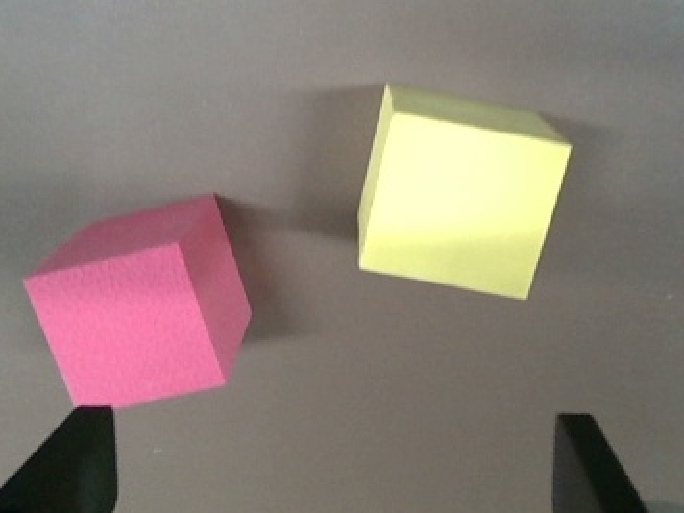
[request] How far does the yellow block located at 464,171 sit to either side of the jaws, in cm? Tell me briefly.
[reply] Roughly 3.9 centimetres to the right.
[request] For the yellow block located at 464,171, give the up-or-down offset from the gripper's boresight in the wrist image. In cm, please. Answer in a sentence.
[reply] Go 5.3 centimetres up.
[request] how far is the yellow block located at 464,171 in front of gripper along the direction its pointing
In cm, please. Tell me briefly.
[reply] The yellow block located at 464,171: 10.1 centimetres.
